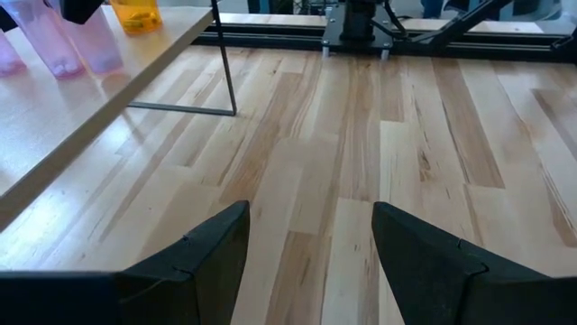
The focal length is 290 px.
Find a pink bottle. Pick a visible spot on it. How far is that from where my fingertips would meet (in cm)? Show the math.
Where the fingertips would meet: pixel (317, 216), depth ~ 11.0 cm
Pink bottle: pixel (34, 17), depth ~ 20.1 cm
Ahead = object depth - fingertip depth = 20.1 - 11.0 = 9.1 cm
Right of the fingertips ~ -18.8 cm
Down from the fingertips ~ -12.1 cm
Total distance = sqrt(ahead**2 + right**2 + down**2) = sqrt(9.1**2 + (-18.8)**2 + (-12.1)**2) = 24.1 cm
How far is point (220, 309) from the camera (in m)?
0.07
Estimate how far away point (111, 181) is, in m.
0.35
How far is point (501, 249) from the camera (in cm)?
26.5
